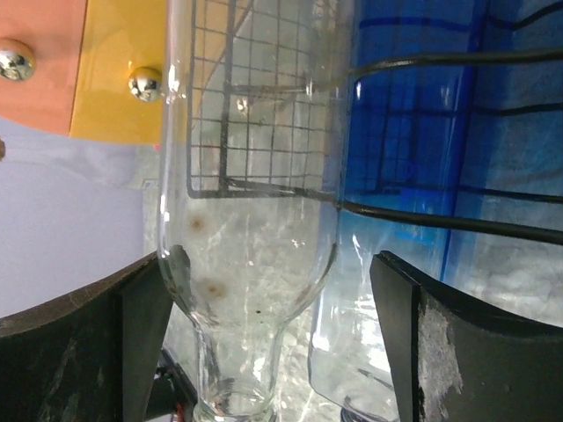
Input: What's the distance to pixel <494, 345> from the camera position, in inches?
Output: 2.3
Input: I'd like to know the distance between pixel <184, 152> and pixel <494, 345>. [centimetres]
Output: 9.3
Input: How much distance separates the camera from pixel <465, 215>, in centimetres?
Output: 20.3
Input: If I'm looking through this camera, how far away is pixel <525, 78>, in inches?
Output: 6.9
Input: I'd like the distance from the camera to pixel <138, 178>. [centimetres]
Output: 47.7
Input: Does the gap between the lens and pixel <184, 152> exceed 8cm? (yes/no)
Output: Yes.
